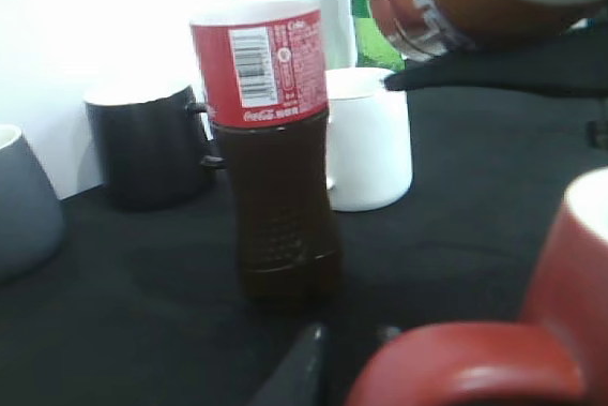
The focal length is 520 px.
The segment joining the white mug at pixel (365,139) and the black mug at pixel (147,145) has a length of 0.164 m.
From where the picture was taken, the black mug at pixel (147,145) is about 0.391 m away.
The white mug at pixel (365,139) has a depth from the camera of 0.356 m.
